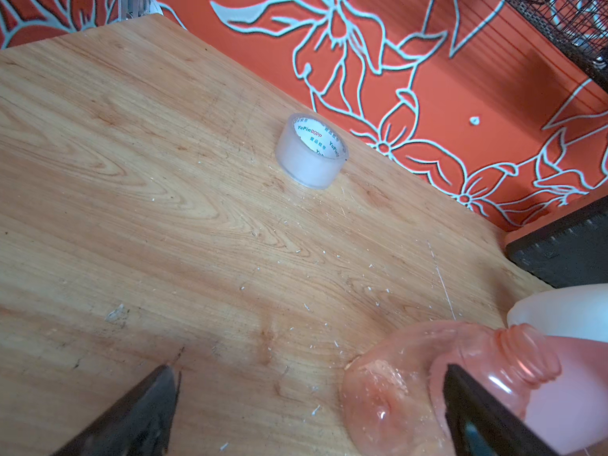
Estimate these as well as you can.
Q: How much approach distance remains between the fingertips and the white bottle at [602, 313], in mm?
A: 166 mm
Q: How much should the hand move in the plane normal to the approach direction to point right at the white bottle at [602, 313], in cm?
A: Right by 33 cm, then down by 13 cm
